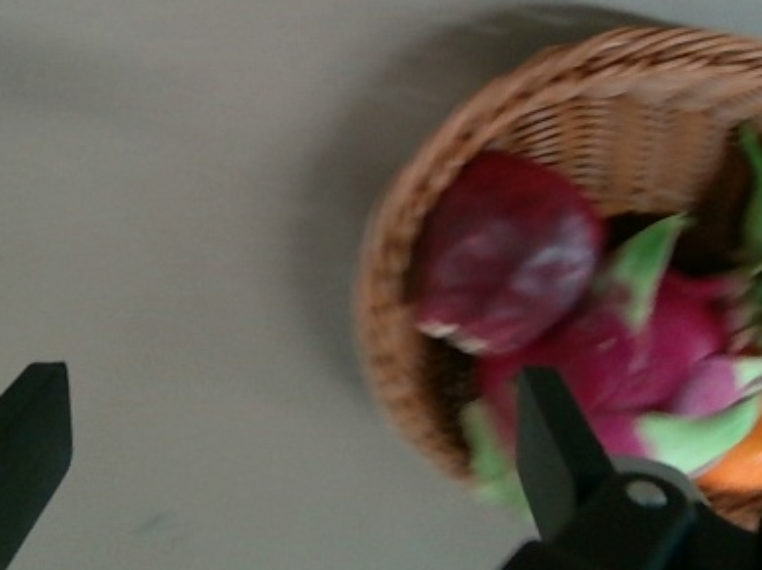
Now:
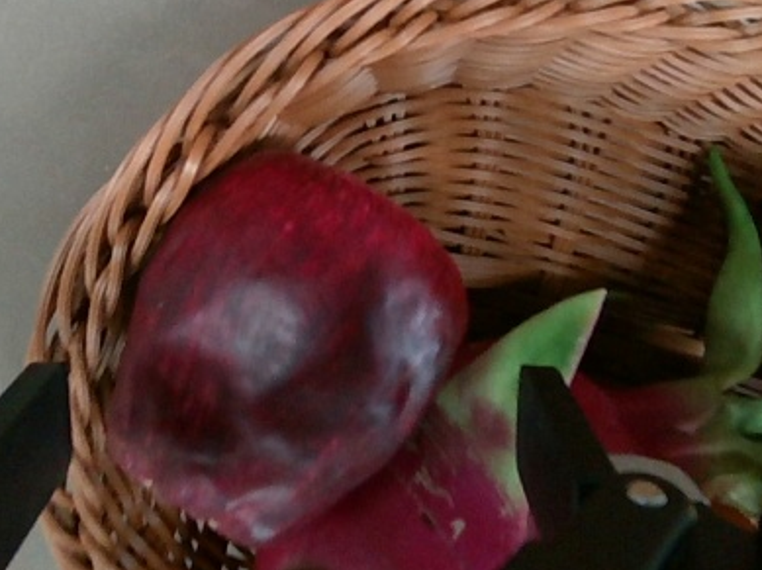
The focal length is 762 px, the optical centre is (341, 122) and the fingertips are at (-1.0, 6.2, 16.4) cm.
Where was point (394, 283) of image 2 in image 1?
[567, 218]
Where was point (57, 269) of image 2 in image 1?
[377, 221]
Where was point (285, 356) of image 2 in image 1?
[512, 260]
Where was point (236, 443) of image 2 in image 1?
[489, 306]
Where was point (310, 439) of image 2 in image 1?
[527, 302]
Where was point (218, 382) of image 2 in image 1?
[479, 273]
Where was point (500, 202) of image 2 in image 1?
[606, 167]
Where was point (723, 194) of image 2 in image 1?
[749, 155]
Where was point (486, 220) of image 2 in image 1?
[597, 179]
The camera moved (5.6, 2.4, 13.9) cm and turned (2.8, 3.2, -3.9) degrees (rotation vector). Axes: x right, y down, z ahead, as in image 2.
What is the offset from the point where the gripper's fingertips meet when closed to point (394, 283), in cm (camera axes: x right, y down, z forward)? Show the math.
In image 1: (567, 218)
Lens distortion: small
Without the rotation = (567, 218) rotated by (-2.8, -3.2, 3.9) degrees = (515, 268)
Disparity in x = 515 - 394 = 121 px
Pixels from centre = 515 - 341 = 174 px
Depth = (focal length · move right - pixels from centre · move ahead) / disparity = (762 · 5.6 - 174 · 13.9) / 121 = (4267.2 - 2418.6) / 121 = 1848.6 / 121 = 15.3 cm
Right of the camera = (x - centre x) · depth / focal length = (394 - 341) · 15.3 / 762 = 1.1 cm
Down from the camera = (y - centre y) · depth / focal length = (283 - 122) · 15.3 / 762 = 3.2 cm
From the fingertips = (right, down, depth) - fingertips = (1.1, 3.2, 15.3) - (-1.0, 6.2, 16.4) = (2.1, -3.0, -1.1) cm
Is that point where the fingertips would close? no
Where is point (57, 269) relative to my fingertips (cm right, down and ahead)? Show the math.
In image 1: (377, 221)
Lens distortion: small
Without the rotation = (377, 221) rotated by (-2.8, -3.2, 3.9) degrees = (326, 260)
Disparity in x = 326 - 57 = 269 px
Pixels from centre = 326 - 341 = -15 px
Depth = (focal length · move right - pixels from centre · move ahead) / disparity = (762 · 5.6 - (-15) · 13.9) / 269 = (4267.2 - (-208.5)) / 269 = 4475.7 / 269 = 16.6 cm
Right of the camera = (x - centre x) · depth / focal length = (57 - 341) · 16.6 / 762 = -6.2 cm
Down from the camera = (y - centre y) · depth / focal length = (269 - 122) · 16.6 / 762 = 3.2 cm
From the fingertips = (right, down, depth) - fingertips = (-6.2, 3.2, 16.6) - (-1.0, 6.2, 16.4) = (-5.2, -3.0, 0.2) cm
Is that point where the fingertips would close? no
